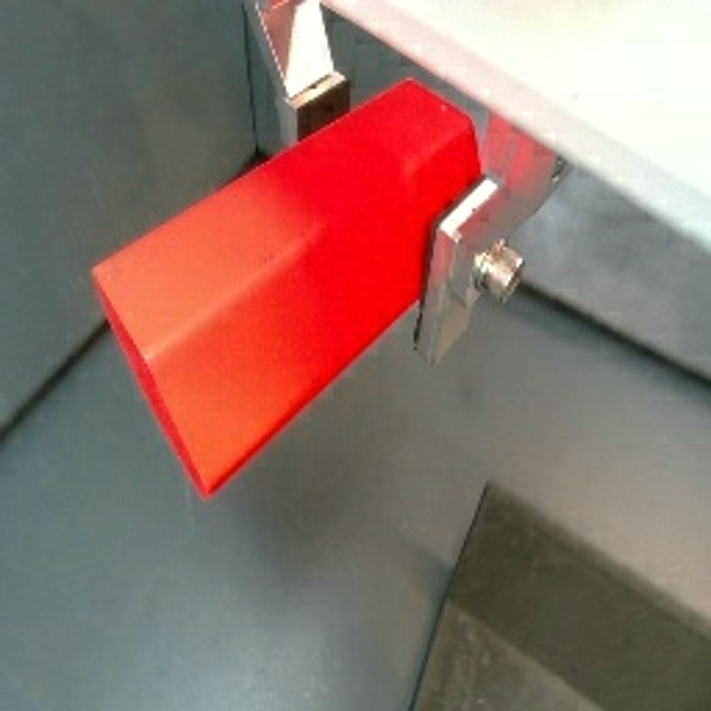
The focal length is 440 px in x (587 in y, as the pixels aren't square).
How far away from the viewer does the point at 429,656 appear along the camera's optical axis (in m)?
0.167

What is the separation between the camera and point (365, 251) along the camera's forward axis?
0.116 metres

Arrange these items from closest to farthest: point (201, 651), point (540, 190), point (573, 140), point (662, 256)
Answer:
1. point (573, 140)
2. point (540, 190)
3. point (201, 651)
4. point (662, 256)

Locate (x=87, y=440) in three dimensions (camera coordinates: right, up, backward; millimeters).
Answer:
(-127, -30, -211)

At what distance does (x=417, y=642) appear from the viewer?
17.5 centimetres

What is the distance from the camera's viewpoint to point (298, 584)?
184 millimetres

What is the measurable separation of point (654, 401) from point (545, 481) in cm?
7.9

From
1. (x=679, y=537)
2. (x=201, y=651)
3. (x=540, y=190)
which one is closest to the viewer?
(x=540, y=190)

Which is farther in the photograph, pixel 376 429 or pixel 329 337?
pixel 376 429

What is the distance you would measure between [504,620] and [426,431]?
0.074 metres

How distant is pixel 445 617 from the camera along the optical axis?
0.174 metres

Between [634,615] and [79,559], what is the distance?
22.0 centimetres

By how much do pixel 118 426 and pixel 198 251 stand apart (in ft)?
0.469

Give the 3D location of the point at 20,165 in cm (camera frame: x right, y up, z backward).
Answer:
(-16.1, 7.2, -21.3)

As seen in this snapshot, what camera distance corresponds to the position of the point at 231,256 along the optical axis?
103mm

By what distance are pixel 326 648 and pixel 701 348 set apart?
0.739ft

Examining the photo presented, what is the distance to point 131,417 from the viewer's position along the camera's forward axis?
0.218 metres

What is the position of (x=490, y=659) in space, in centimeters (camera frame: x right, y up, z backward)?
(5.5, -8.8, -16.7)

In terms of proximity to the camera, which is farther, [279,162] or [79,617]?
[79,617]

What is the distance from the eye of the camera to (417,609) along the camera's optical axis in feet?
0.595

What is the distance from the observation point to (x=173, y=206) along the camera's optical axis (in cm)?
26.5

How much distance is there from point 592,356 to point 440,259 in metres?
0.175

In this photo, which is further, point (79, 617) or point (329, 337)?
point (79, 617)
